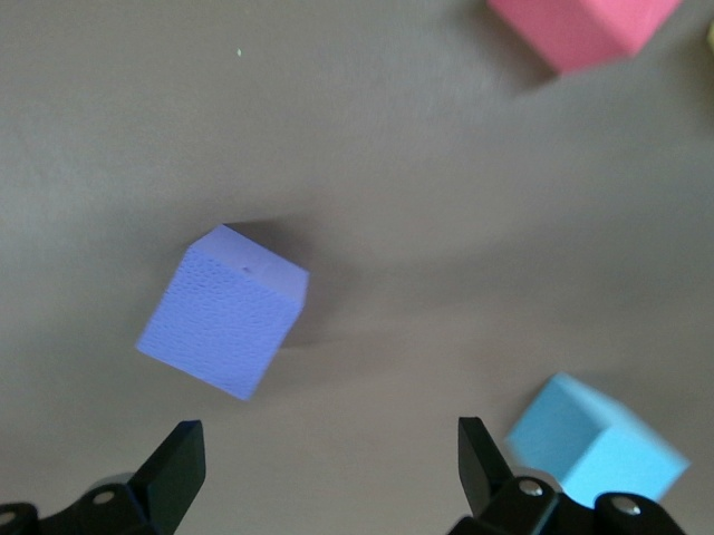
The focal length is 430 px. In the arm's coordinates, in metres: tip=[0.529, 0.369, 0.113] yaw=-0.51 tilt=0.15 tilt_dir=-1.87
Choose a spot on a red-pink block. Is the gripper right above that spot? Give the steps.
Red-pink block: pixel (576, 33)
Going straight down, the gripper lands at: (334, 316)
Gap right in the picture: about 0.117 m
Gap up in the picture: about 0.154 m
Picture right, in the arm's axes = (cos(yaw), sin(yaw)) = (cos(-0.51), sin(-0.51)) = (0.873, -0.488)
Picture up, in the arm's axes = (-sin(yaw), cos(yaw)) = (0.488, 0.873)
Move = gap right * picture right + gap up * picture up = 0.117 * (0.873, -0.488) + 0.154 * (0.488, 0.873) = (0.177, 0.077) m
New position = tip + move = (0.529, 0.369) + (0.177, 0.077) = (0.706, 0.446) m
Length of the move = sqrt(0.177^2 + 0.077^2) = 0.193 m
Lined up (within 0.02 m)? 0.193 >= 0.02, so no
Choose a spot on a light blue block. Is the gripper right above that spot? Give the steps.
Light blue block: pixel (576, 435)
Going straight down, the gripper lands at: (334, 316)
Gap right in the picture: about 0.143 m
Gap up in the picture: about -0.063 m
Picture right, in the arm's axes = (cos(yaw), sin(yaw)) = (cos(-0.51), sin(-0.51)) = (0.873, -0.488)
Picture up, in the arm's axes = (-sin(yaw), cos(yaw)) = (0.488, 0.873)
Move = gap right * picture right + gap up * picture up = 0.143 * (0.873, -0.488) + (-0.063) * (0.488, 0.873) = (0.094, -0.125) m
New position = tip + move = (0.529, 0.369) + (0.094, -0.125) = (0.623, 0.244) m
Length of the move = sqrt(0.094^2 + (-0.125)^2) = 0.156 m
Lined up (within 0.02 m)? 0.156 >= 0.02, so no
